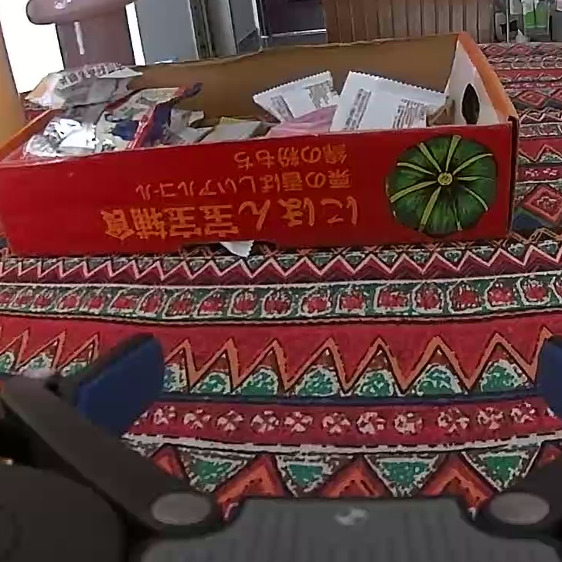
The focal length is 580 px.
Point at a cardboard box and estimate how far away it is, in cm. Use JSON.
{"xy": [413, 185], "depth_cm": 29.7}
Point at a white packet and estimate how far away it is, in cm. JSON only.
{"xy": [370, 105], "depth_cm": 33.7}
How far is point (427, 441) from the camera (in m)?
0.196
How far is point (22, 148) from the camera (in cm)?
35.2
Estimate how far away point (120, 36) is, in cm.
60.5
